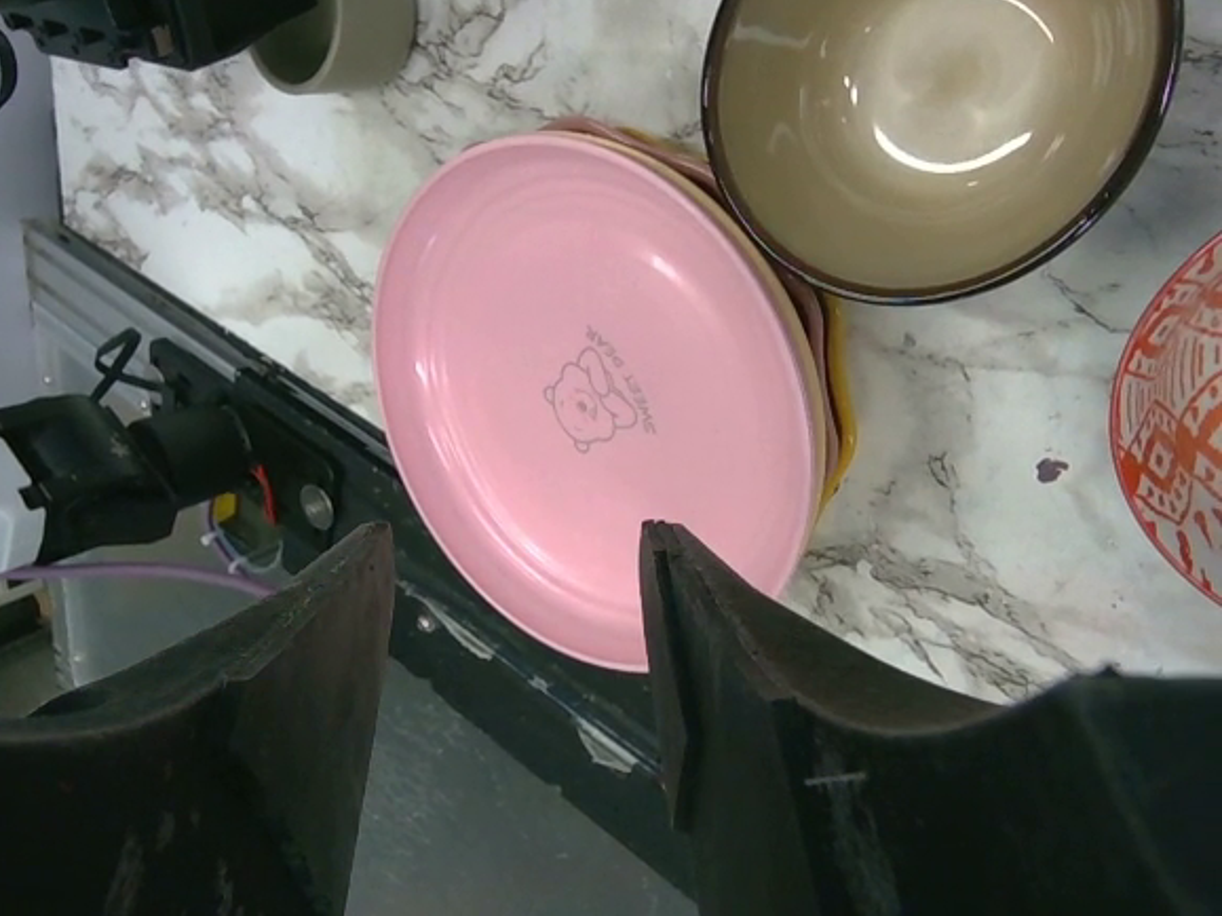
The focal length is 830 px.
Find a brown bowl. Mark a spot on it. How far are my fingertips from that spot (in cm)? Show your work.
Where the fingertips would meet: pixel (520, 541), depth: about 14.9 cm
Brown bowl: pixel (938, 93), depth: about 24.6 cm
Ahead = object depth - fingertip depth = 24.6 - 14.9 = 9.7 cm
Right of the fingertips: about 12.1 cm
Down from the fingertips: about -12.1 cm
Total distance = sqrt(ahead^2 + right^2 + down^2) = sqrt(9.7^2 + 12.1^2 + (-12.1)^2) = 19.7 cm
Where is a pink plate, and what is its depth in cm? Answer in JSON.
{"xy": [585, 364], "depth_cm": 31.0}
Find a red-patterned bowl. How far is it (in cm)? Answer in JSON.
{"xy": [1168, 383], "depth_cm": 21.3}
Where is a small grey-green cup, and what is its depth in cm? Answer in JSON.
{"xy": [347, 45], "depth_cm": 33.2}
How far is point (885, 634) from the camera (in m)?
0.319
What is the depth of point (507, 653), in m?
0.458
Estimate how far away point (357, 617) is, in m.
0.119
